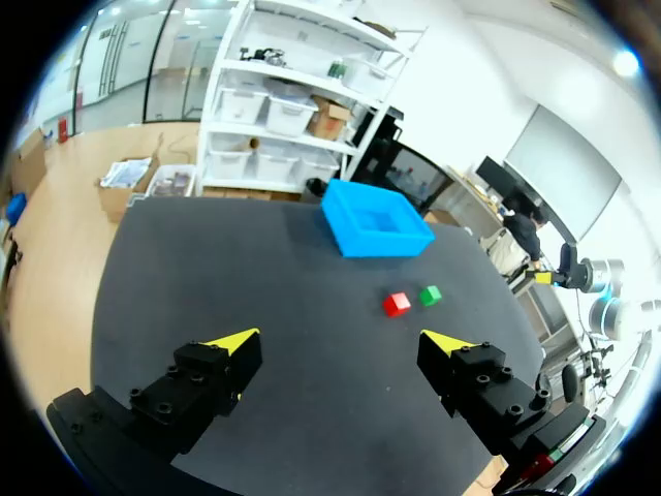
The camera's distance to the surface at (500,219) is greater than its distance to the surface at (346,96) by 18 inches.
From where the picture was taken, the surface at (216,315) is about 9 inches away.
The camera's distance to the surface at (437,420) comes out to 10 inches.
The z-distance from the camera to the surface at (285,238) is 15 inches.
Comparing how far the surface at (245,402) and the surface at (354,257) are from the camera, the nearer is the surface at (245,402).
